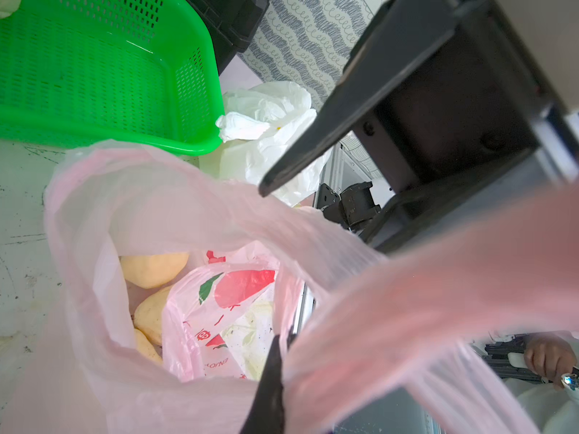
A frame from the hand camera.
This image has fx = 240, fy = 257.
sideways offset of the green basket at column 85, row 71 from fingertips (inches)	left by 11
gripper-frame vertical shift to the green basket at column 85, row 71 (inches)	up by 4
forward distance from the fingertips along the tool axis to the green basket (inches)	13
